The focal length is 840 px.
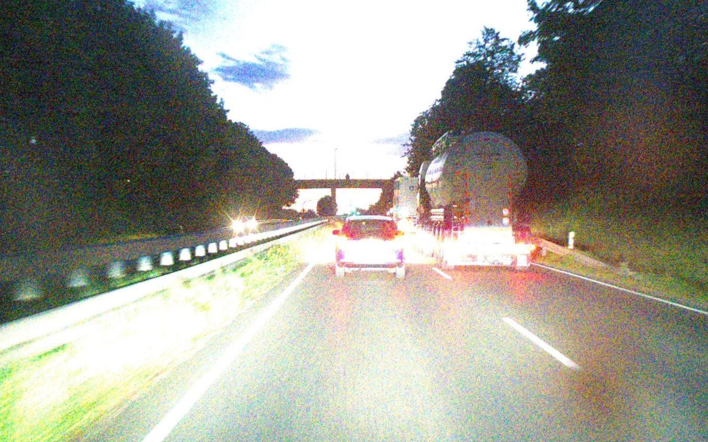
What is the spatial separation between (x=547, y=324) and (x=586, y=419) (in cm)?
551

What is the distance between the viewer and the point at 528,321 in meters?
12.1

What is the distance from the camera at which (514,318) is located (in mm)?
12416

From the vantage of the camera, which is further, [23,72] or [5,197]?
[5,197]

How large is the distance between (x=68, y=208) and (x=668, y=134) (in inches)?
1453

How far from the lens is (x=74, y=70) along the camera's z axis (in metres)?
40.3

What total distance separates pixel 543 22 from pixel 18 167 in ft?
89.1

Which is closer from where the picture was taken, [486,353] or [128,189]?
[486,353]

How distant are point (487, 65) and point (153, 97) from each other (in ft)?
80.1

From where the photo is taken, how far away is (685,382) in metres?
7.68

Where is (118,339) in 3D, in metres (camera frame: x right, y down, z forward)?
(-1.97, 0.94, 7.07)

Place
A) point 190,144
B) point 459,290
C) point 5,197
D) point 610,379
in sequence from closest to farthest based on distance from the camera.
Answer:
1. point 610,379
2. point 459,290
3. point 5,197
4. point 190,144

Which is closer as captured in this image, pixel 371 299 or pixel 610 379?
pixel 610 379

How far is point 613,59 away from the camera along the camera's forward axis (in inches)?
1033

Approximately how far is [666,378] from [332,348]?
3.62 m

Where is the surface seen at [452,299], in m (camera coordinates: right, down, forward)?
(1.79, 1.36, 15.15)

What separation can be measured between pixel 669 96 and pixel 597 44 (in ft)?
8.82

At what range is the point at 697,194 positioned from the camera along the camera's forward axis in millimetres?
26477

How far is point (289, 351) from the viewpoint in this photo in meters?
9.42

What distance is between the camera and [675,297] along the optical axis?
15811mm

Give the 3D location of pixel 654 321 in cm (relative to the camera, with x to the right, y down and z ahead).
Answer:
(445, 142, 1226)

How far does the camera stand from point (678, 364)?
867 centimetres

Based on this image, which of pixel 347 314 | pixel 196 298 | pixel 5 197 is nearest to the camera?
pixel 196 298
